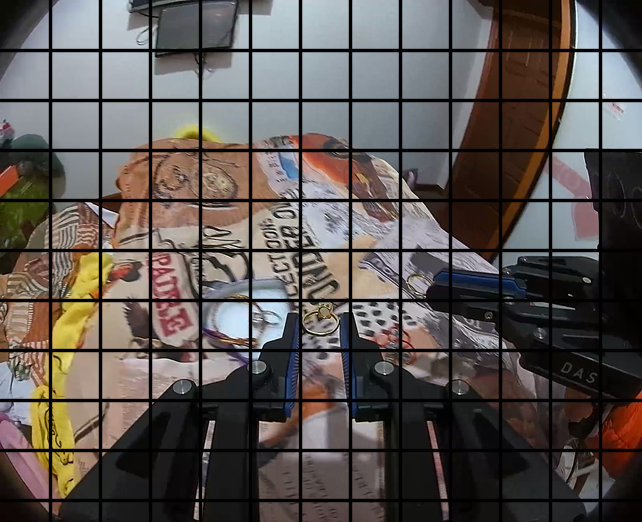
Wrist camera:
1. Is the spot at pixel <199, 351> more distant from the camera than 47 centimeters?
no
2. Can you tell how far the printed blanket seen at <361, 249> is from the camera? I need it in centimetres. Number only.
32.0
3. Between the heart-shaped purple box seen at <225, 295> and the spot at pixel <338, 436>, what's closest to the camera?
spot at pixel <338, 436>
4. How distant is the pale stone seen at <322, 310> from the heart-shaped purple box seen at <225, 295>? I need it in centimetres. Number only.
10.7
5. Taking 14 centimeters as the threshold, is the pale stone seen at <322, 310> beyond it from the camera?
yes
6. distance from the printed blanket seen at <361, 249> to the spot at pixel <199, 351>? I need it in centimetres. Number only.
23.3
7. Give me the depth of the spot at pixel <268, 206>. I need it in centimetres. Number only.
52.6
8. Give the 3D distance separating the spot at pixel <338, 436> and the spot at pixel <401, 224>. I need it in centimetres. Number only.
37.8
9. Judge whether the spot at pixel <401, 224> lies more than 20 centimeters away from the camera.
yes
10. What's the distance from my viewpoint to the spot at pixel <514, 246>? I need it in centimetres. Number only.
99.7
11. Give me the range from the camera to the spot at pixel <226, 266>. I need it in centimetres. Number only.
29.6
